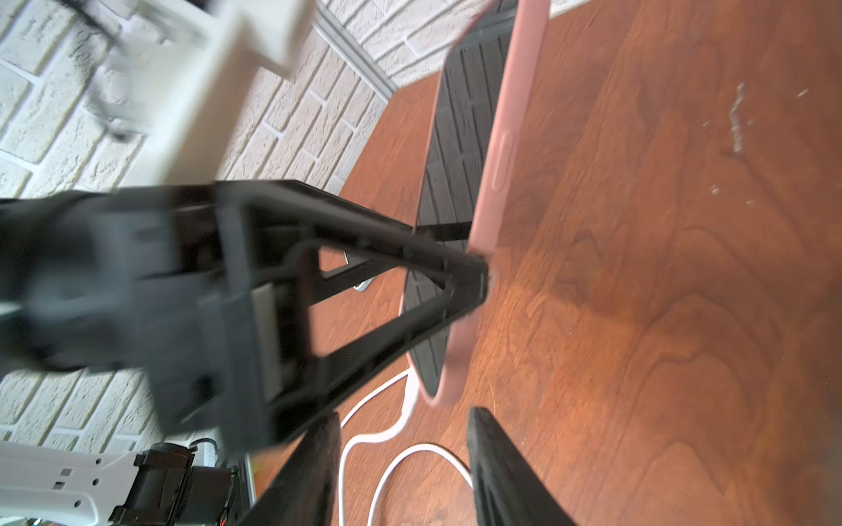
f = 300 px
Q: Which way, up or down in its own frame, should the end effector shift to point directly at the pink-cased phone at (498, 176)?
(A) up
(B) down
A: (A)
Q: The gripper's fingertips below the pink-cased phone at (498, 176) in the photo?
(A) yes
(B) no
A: (A)
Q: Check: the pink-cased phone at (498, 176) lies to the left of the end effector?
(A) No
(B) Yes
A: (A)
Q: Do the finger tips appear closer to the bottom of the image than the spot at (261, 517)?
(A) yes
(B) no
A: (B)
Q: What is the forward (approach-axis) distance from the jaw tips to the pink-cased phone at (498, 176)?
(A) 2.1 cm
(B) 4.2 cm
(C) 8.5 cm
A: (B)
